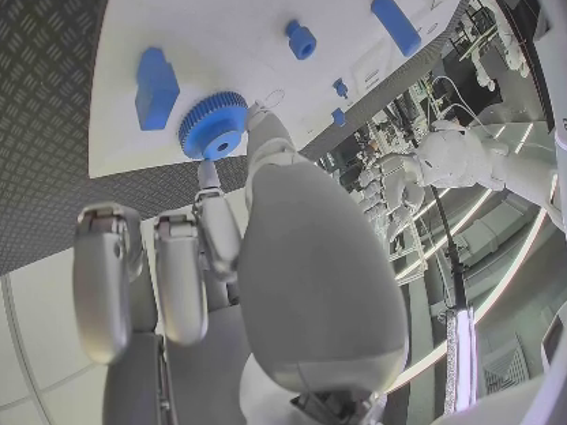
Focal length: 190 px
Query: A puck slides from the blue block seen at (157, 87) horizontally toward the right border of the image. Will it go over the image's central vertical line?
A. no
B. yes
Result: B. yes
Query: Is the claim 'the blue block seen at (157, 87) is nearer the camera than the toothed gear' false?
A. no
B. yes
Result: A. no
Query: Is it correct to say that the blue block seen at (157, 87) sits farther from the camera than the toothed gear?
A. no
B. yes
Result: A. no
